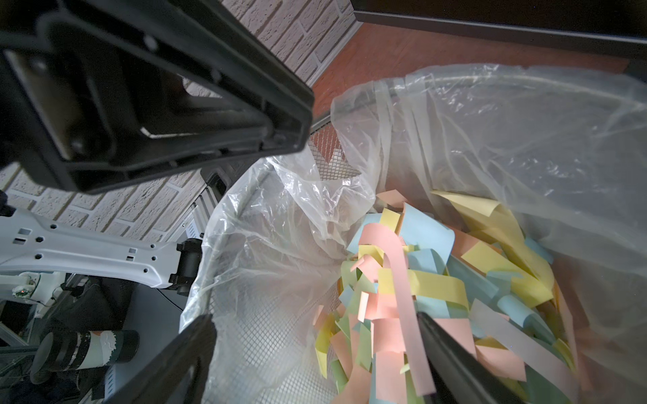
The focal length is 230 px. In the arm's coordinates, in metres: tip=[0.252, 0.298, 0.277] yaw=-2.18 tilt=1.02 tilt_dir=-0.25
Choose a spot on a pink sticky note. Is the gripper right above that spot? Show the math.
Pink sticky note: pixel (389, 361)
Going straight down, the gripper lands at: (377, 324)
Gap right in the picture ≈ 0.007 m
Gap up in the picture ≈ -0.021 m
Picture right, in the arm's axes = (cos(yaw), sin(yaw)) = (cos(-2.18), sin(-2.18)) = (-0.572, -0.820)
Picture up, in the arm's axes = (-sin(yaw), cos(yaw)) = (0.820, -0.572)
Move = gap right · picture right + gap up · picture up = 0.007 · (-0.572, -0.820) + (-0.021) · (0.820, -0.572) = (-0.021, 0.006) m
New position = tip + move = (0.252, 0.298) + (-0.021, 0.006) = (0.231, 0.304) m
Length of the move = √((-0.021)² + 0.006²) = 0.022 m
Lined up (within 0.02 m)? 0.022 ≥ 0.02, so no
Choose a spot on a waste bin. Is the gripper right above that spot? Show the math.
Waste bin: pixel (533, 138)
Going straight down, the gripper lands at: (377, 324)
Gap right in the picture ≈ 0.100 m
Gap up in the picture ≈ 0.072 m
Picture right, in the arm's axes = (cos(yaw), sin(yaw)) = (cos(-2.18), sin(-2.18)) = (-0.572, -0.820)
Picture up, in the arm's axes = (-sin(yaw), cos(yaw)) = (0.820, -0.572)
Move = gap right · picture right + gap up · picture up = 0.100 · (-0.572, -0.820) + 0.072 · (0.820, -0.572) = (0.002, -0.123) m
New position = tip + move = (0.252, 0.298) + (0.002, -0.123) = (0.254, 0.175) m
Length of the move = √(0.002² + (-0.123)²) = 0.123 m
Lined up (within 0.02 m)? 0.123 ≥ 0.02, so no
